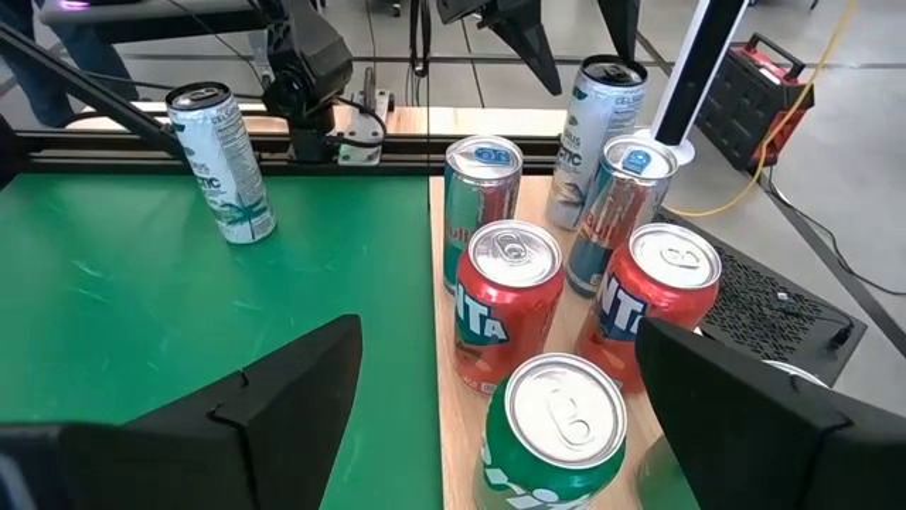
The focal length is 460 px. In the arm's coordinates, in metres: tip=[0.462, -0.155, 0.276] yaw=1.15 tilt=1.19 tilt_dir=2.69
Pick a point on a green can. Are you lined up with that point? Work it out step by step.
Green can: at (566, 427)
Spot straight below the gripper: below the image
Gap right in the image: about 0.043 m
Gap up in the image: about 0.027 m
Image right, in the arm's axes = (cos(yaw), sin(yaw)) = (cos(1.15), sin(1.15)) = (0.408, 0.913)
Image up, in the arm's axes = (-sin(yaw), cos(yaw)) = (-0.913, 0.408)
Move = gap right * image right + gap up * image up = 0.043 * (0.408, 0.913) + 0.027 * (-0.913, 0.408) = (-0.007, 0.050) m
New position = tip + move = (0.462, -0.155) + (-0.007, 0.050) = (0.455, -0.105) m
Distance to move = sqrt((-0.007)^2 + 0.050^2) = 0.050 m
Lined up (within 0.02 m)? 0.050 >= 0.02, so no
